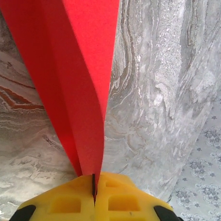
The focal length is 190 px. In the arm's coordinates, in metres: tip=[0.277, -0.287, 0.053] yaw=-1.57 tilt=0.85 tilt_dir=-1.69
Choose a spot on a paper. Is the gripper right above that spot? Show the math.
Paper: at (79, 72)
Spot straight below the gripper: (45, 149)
Offset right in the image ≈ 0.014 m
Offset up in the image ≈ 0.050 m
Image right, in the arm's axes = (cos(yaw), sin(yaw)) = (cos(-1.57), sin(-1.57)) = (0.001, -1.000)
Image up, in the arm's axes = (-sin(yaw), cos(yaw)) = (1.000, 0.001)
Move = offset right × image right + offset up × image up = 0.014 × (0.001, -1.000) + 0.050 × (1.000, 0.001) = (0.050, -0.014) m
Target = tip + move = (0.277, -0.287) + (0.050, -0.014) = (0.327, -0.301) m
Length of the move = √(0.050² + (-0.014)²) = 0.052 m
Lined up (within 0.02 m)? 0.052 ≥ 0.02, so no
